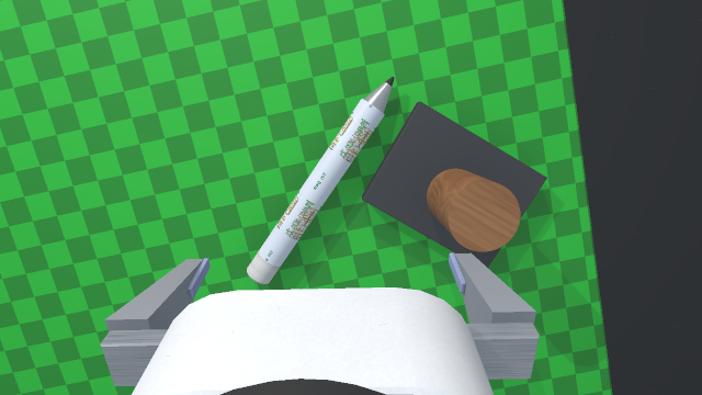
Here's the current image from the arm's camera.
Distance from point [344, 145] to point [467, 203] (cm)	8.3
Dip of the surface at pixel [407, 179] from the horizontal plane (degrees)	0
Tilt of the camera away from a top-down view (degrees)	10
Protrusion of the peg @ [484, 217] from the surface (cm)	5.7
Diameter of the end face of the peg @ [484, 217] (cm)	3.3
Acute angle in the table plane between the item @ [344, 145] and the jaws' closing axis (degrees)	54
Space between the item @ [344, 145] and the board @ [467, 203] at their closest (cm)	1.3
